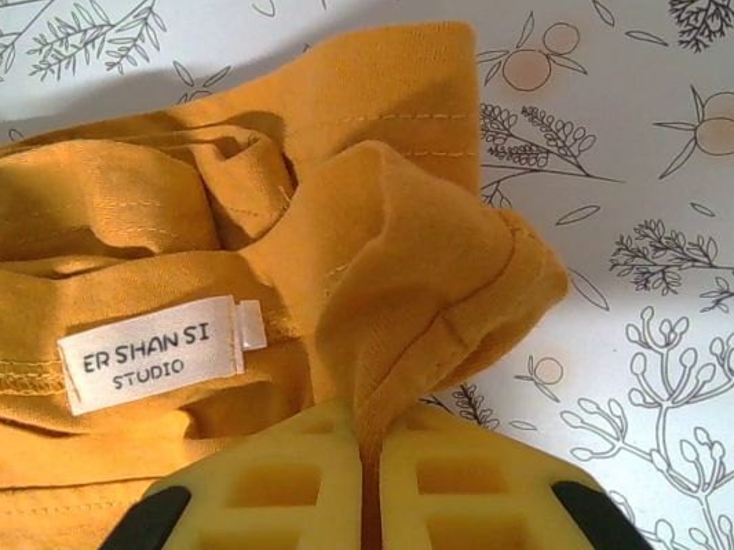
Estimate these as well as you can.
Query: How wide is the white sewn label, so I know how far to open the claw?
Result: 1.7 cm
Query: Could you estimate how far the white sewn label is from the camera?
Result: 11.2 cm
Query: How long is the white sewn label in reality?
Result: 4.2 cm
